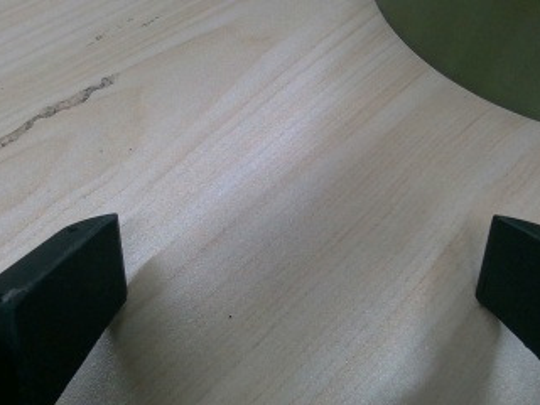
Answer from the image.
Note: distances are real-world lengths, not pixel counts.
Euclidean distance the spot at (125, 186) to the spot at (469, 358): 103 mm.
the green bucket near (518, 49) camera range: 106 mm.
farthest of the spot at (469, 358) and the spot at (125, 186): The spot at (125, 186).
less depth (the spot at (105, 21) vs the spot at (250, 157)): The spot at (250, 157).
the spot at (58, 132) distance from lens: 117 mm.
